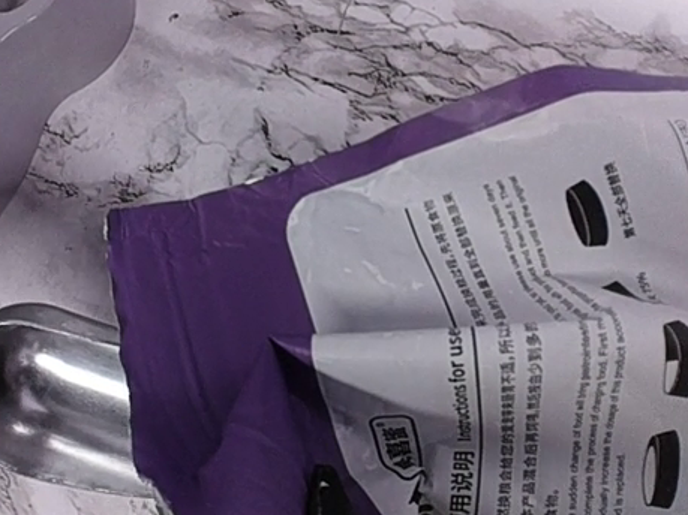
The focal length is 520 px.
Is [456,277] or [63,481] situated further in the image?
[63,481]

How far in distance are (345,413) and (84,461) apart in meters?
0.095

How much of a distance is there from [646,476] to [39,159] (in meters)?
0.271

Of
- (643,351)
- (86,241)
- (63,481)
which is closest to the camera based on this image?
(643,351)

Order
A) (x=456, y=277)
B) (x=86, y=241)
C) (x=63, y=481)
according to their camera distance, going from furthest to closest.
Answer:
(x=86, y=241) → (x=63, y=481) → (x=456, y=277)

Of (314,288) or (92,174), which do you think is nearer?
(314,288)

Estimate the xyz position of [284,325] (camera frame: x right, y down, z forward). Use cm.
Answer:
(-1.4, 1.6, 11.9)

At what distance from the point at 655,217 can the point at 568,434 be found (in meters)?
0.054

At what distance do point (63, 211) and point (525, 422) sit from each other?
0.218 metres

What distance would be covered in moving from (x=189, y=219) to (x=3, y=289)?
161mm

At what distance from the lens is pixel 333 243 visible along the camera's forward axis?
12.6 cm

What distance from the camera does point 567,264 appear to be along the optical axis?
112 mm

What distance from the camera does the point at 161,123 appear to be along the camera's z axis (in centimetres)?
22.6

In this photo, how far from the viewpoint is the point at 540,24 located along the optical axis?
9.15 inches

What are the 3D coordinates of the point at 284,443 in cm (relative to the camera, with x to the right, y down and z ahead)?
(-1.0, 3.2, 8.5)

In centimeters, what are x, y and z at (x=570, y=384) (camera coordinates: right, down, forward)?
(4.5, 2.5, 9.4)

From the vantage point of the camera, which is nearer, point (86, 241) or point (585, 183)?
point (585, 183)

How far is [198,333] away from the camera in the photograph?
115 mm

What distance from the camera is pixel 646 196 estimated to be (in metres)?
0.108

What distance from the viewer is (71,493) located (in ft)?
0.695

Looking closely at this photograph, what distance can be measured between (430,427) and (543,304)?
0.035 meters

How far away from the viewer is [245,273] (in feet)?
0.409

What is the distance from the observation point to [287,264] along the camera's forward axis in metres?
0.126
